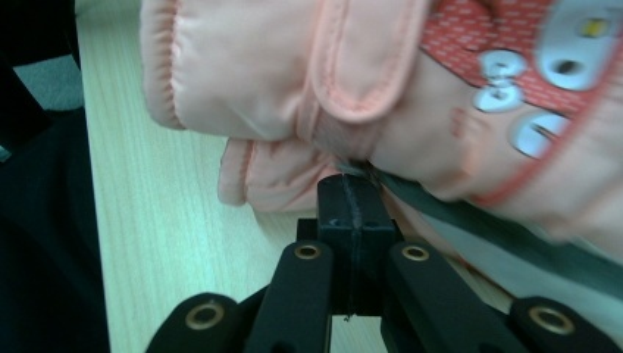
[request] From this vantage point, how far off is point (538, 165)? Answer in m. Number only.
[reply] 0.074
[request] Now find how far point (238, 211) is from point (563, 133). Answer in m. Number only.
[reply] 0.124
[request] How far does point (465, 311) sit from point (259, 280)? Answer in m. Number only.
[reply] 0.098
[request] How much distance separates the camera from point (465, 311)? Answer in m. Number only.
[reply] 0.052
